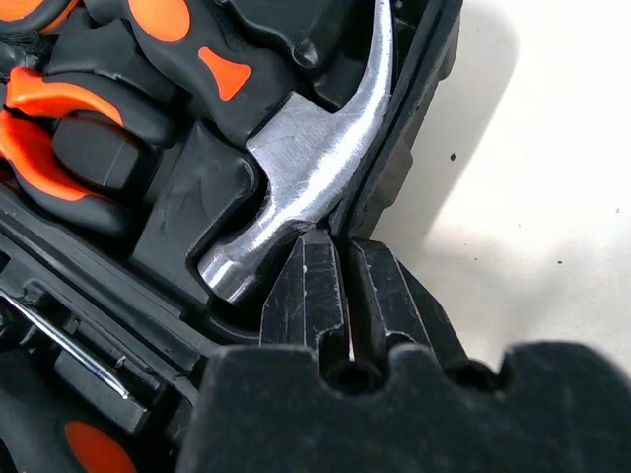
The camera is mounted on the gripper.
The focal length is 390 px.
Question: Now determine: point x=509, y=288 or point x=63, y=225, which is farther from the camera? Use a full sentence.
Answer: Comparing how far point x=509, y=288 and point x=63, y=225 are from the camera, the farther is point x=63, y=225.

Question: Range to point x=223, y=289? In cm, please. Use a full sentence.
Answer: From where the picture was taken, point x=223, y=289 is about 12.3 cm away.

Question: How far into the scene is point x=58, y=358, counting from the camera? In cm, please. Use a full sentence.
Answer: The distance from the camera to point x=58, y=358 comes out to 13.8 cm.

Question: Kindly provide the distance between point x=223, y=289 and point x=58, y=358. In cm, please. Use a full sentence.
Answer: Taking depth into account, point x=223, y=289 and point x=58, y=358 are 7.0 cm apart.

Question: What is the direct line distance between point x=128, y=260 and point x=470, y=178? In cm, please. Use a full sentence.
Answer: The direct distance between point x=128, y=260 and point x=470, y=178 works out to 11.7 cm.

Question: Point x=470, y=178 — depth? In cm, please. Use a full sentence.
Answer: The depth of point x=470, y=178 is 12.5 cm.

Question: how far is it point x=63, y=225 to point x=161, y=93
In cm, please. Use a full sentence.
Answer: The straight-line distance between point x=63, y=225 and point x=161, y=93 is 5.9 cm.

